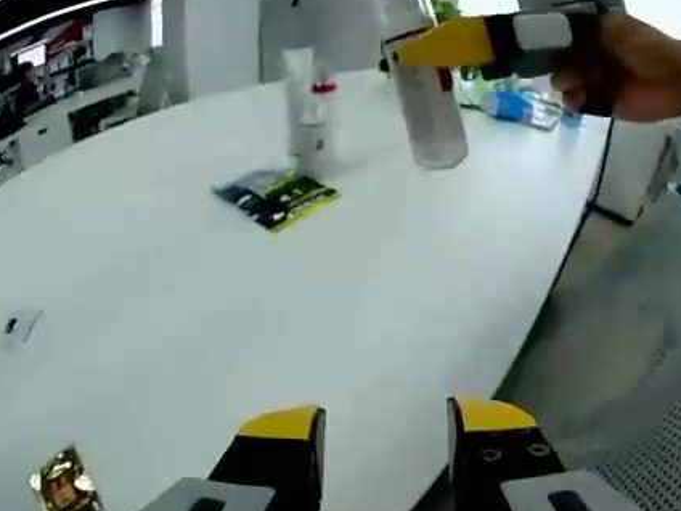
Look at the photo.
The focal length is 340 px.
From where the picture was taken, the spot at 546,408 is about 195 millimeters away.
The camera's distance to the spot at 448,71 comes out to 159 millimeters.
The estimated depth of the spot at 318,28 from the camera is 2711 millimeters.
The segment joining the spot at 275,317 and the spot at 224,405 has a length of 90 millimeters.
